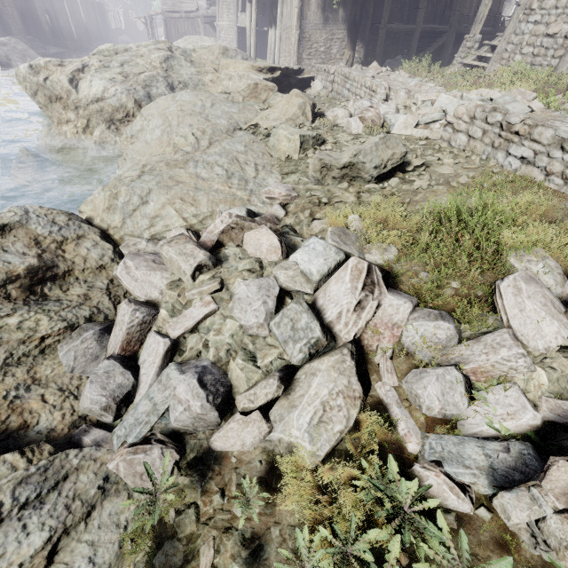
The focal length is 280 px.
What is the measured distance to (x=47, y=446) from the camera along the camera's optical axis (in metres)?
2.08

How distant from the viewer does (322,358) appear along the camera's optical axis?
204 cm

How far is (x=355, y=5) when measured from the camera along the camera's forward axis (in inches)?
559

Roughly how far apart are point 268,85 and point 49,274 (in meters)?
7.77

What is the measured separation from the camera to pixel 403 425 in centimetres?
176

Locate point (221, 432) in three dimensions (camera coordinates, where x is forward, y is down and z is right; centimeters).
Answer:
(208, 109, -46)

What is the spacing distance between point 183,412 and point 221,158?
4.20 metres

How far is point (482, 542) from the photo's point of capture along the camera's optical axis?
1.33 metres

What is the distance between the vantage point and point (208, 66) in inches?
466

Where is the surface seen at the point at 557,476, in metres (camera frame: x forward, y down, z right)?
(1.18, 0.80, 1.14)

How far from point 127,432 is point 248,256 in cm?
187

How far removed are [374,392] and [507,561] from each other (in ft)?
3.15

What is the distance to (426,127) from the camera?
5344mm

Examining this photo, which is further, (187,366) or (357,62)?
(357,62)

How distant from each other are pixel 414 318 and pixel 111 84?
10.9 metres

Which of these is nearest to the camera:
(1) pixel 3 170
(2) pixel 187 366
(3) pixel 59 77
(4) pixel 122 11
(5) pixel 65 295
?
(2) pixel 187 366

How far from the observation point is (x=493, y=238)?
2.49 m

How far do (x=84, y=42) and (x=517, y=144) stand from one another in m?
82.7

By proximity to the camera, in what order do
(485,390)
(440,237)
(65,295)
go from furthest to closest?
1. (65,295)
2. (440,237)
3. (485,390)

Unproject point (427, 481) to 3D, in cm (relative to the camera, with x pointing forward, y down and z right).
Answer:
(150, 105, 76)

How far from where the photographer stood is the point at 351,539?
1.37 meters

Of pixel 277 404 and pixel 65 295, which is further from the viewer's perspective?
pixel 65 295
